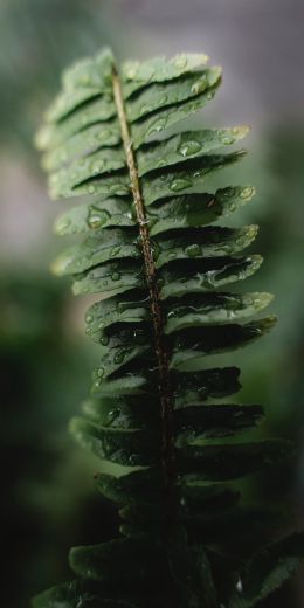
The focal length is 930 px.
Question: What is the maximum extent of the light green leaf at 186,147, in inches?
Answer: approx. 1.1 inches

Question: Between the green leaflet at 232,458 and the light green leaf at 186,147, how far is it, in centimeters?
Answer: approx. 7.8 centimeters

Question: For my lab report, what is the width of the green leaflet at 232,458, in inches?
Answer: approx. 0.4 inches

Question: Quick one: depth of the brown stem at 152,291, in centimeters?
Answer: approx. 22.2 centimeters

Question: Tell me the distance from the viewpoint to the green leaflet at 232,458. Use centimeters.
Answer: approx. 23.4 centimeters

